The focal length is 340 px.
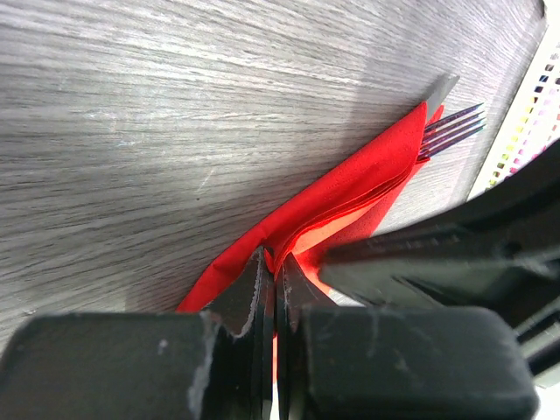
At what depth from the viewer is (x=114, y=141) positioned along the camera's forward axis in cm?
8.7

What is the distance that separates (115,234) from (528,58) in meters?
0.432

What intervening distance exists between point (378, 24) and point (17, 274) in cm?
15.6

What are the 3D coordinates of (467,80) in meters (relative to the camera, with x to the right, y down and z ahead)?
(0.140, -0.098, 0.254)

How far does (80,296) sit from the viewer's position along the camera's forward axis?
0.099 metres

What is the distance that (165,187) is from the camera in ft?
0.342

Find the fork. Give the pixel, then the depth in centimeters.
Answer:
(452,124), 26.4 centimeters

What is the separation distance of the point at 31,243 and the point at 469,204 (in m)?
0.170

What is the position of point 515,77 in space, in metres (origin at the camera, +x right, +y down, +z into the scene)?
(0.242, -0.138, 0.349)

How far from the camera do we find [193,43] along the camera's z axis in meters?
0.091

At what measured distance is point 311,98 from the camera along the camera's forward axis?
0.441ft

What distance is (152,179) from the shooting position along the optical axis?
100 mm

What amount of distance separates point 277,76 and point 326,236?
0.077 metres

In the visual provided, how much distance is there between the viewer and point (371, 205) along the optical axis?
162mm

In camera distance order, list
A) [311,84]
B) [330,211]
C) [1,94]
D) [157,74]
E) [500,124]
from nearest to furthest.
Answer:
[1,94] < [157,74] < [311,84] < [330,211] < [500,124]

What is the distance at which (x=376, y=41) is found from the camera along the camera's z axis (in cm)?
15.0

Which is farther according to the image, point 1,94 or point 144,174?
point 144,174

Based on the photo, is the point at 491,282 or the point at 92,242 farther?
the point at 491,282
